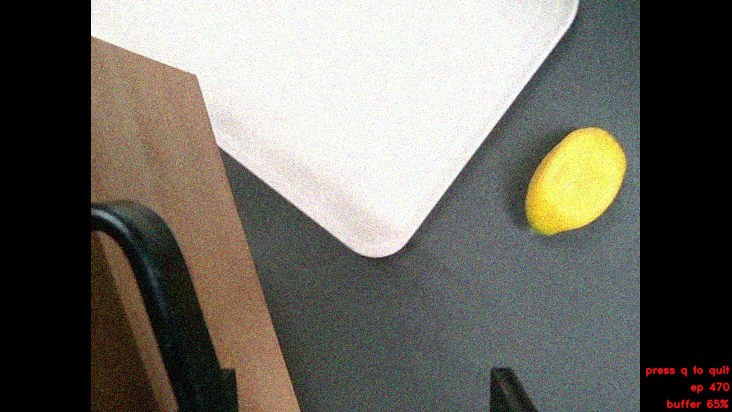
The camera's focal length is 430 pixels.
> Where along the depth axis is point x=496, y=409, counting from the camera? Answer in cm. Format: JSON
{"estimate_cm": 12.2}
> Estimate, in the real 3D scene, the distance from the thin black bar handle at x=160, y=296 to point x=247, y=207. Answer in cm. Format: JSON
{"estimate_cm": 29.9}
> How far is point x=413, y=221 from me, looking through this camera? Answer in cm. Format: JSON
{"estimate_cm": 36.1}
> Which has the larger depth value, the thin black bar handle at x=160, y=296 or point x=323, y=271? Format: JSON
{"estimate": "point x=323, y=271"}
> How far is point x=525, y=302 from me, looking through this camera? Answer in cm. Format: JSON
{"estimate_cm": 34.9}
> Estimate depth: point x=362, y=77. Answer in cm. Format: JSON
{"estimate_cm": 35.9}
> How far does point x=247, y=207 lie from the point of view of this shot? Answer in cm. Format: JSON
{"estimate_cm": 39.9}
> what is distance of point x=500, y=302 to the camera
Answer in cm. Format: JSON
{"estimate_cm": 35.4}
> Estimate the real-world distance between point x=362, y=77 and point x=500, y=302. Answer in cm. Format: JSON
{"estimate_cm": 22.0}
